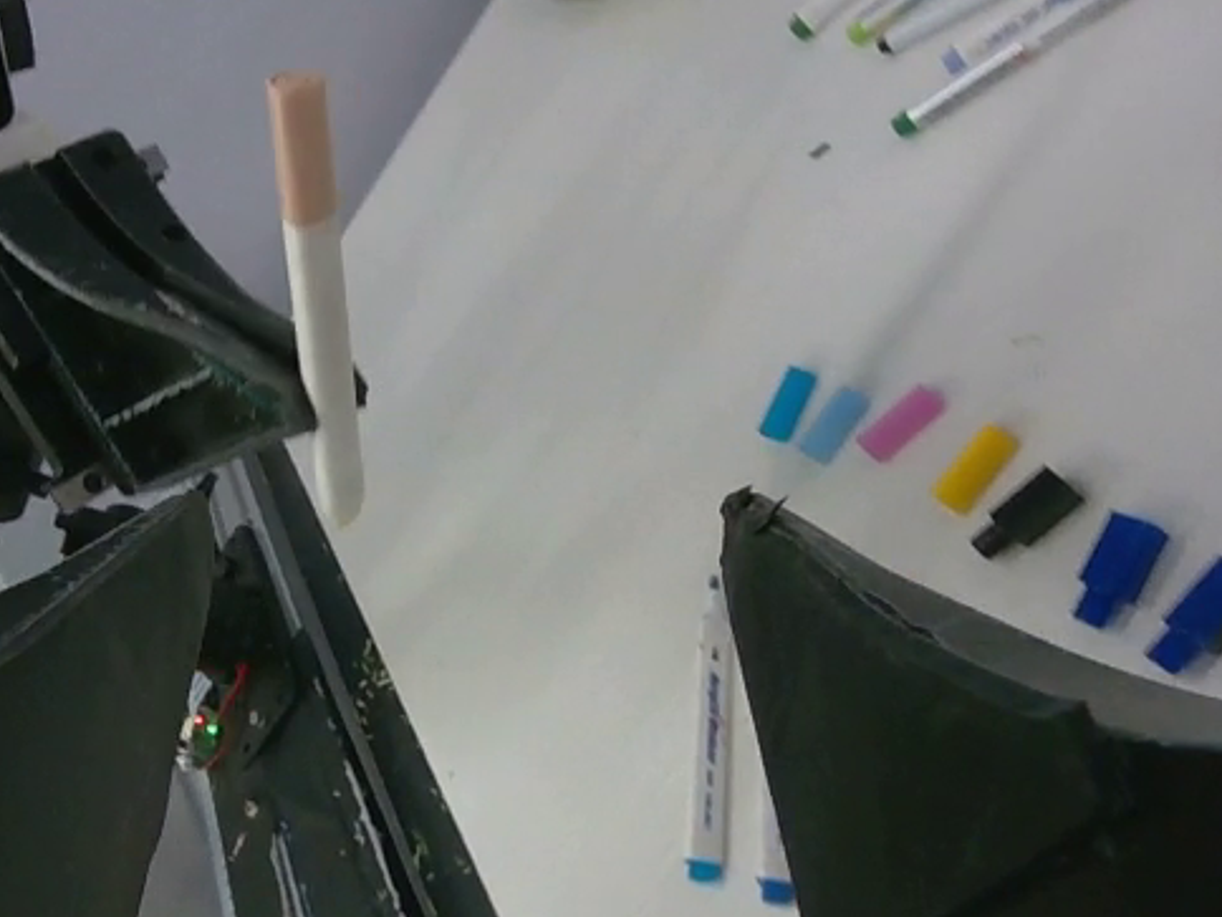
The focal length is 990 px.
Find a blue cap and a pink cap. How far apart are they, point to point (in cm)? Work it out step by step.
Blue cap: pixel (1129, 544), depth ≈ 27.7 cm
Pink cap: pixel (922, 402), depth ≈ 35.1 cm
Gap in the image plane ≈ 4.7 cm
Depth gap = 35.1 - 27.7 = 7.4 cm
Total distance = √(gap in the image plane² + depth gap²) = √(4.7² + 7.4²) = 8.8 cm
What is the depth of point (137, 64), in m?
0.781
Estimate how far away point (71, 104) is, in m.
0.775
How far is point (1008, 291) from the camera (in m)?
0.349
